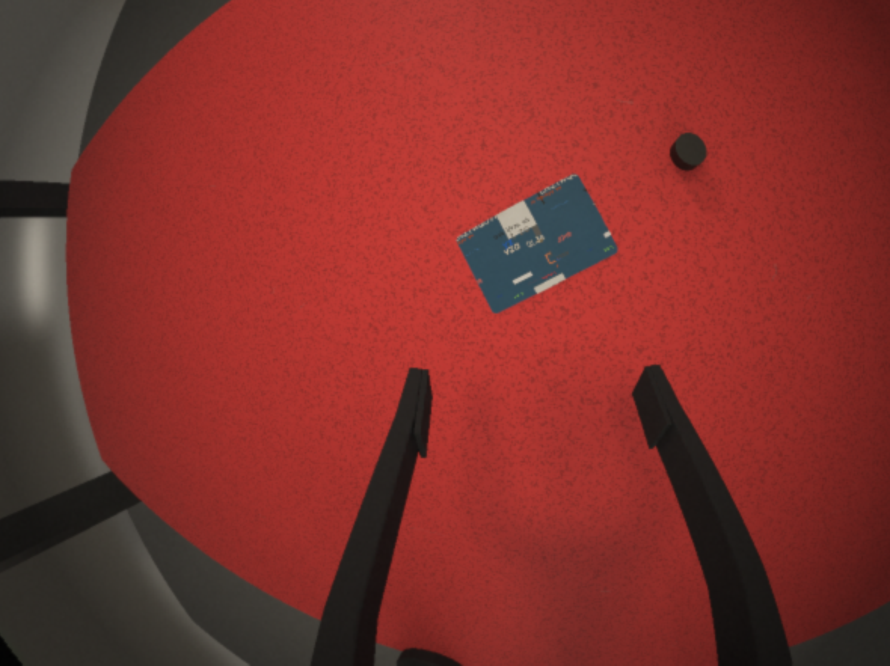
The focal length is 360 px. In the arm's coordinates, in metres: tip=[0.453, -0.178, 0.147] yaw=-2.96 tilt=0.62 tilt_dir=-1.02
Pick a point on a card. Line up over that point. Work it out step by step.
Card: pixel (536, 243)
Spot straight below the gripper: (550, 340)
Offset right in the image ≈ -0.011 m
Offset up in the image ≈ 0.059 m
Image right, in the arm's axes = (cos(yaw), sin(yaw)) = (cos(-2.96), sin(-2.96)) = (-0.984, -0.181)
Image up, in the arm's axes = (-sin(yaw), cos(yaw)) = (0.181, -0.984)
Move = offset right × image right + offset up × image up = -0.011 × (-0.984, -0.181) + 0.059 × (0.181, -0.984) = (0.022, -0.056) m
Goal = tip + move = (0.453, -0.178) + (0.022, -0.056) = (0.475, -0.234) m
Length of the move = √(0.022² + (-0.056)²) = 0.060 m
Lined up to begin with (within 0.02 m)? 0.060 ≥ 0.02, so no
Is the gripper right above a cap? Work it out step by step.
Cap: pixel (688, 151)
Spot straight below the gripper: (550, 340)
Offset right in the image ≈ 0.082 m
Offset up in the image ≈ 0.116 m
Image right, in the arm's axes = (cos(yaw), sin(yaw)) = (cos(-2.96), sin(-2.96)) = (-0.984, -0.181)
Image up, in the arm's axes = (-sin(yaw), cos(yaw)) = (0.181, -0.984)
Move = offset right × image right + offset up × image up = 0.082 × (-0.984, -0.181) + 0.116 × (0.181, -0.984) = (-0.060, -0.129) m
Goal = tip + move = (0.453, -0.178) + (-0.060, -0.129) = (0.393, -0.307) m
Length of the move = √((-0.060)² + (-0.129)²) = 0.142 m
Lined up (within 0.02 m)? 0.142 ≥ 0.02, so no
